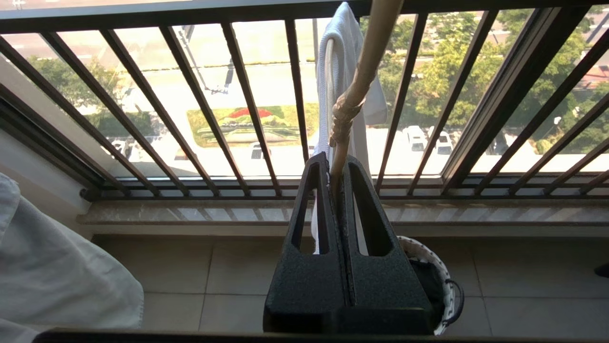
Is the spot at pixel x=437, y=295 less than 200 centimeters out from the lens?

Yes.

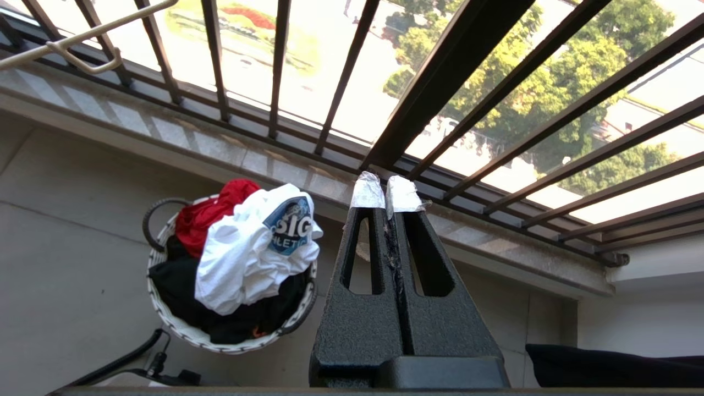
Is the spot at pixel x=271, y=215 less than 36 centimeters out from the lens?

No.

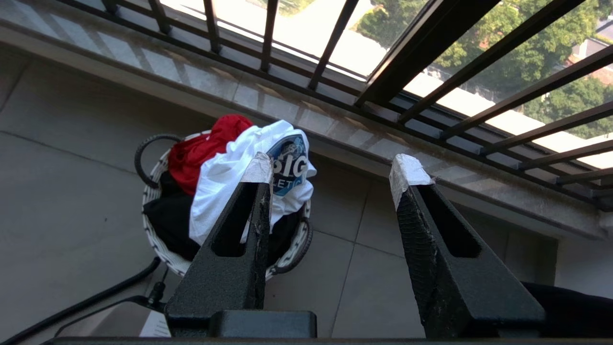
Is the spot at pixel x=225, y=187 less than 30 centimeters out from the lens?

No.

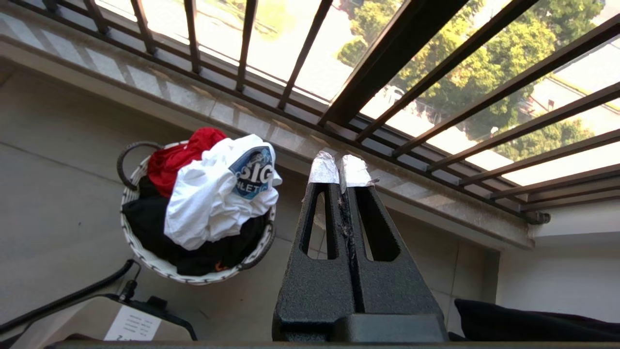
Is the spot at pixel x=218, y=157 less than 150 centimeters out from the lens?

Yes.

